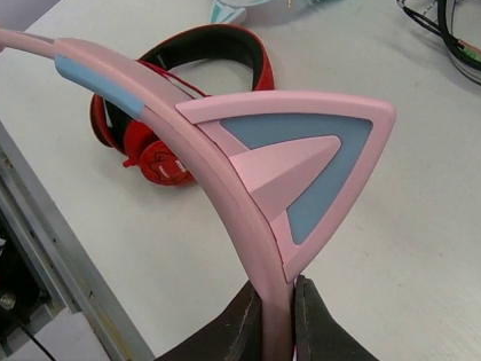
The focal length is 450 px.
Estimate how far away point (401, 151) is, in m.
0.408
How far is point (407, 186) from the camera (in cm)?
39.5
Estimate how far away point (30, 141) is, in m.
0.538
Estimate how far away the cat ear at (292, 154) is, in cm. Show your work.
Actual size ≈ 3.8 cm
Opposite edges: (244, 186), (375, 101)
Size in the image = sqrt((375 - 244)^2 + (186 - 101)^2) = 156 px
Distance = focal length * actual size / size in the image = 450 * 3.8 / 156 = 11.0 cm
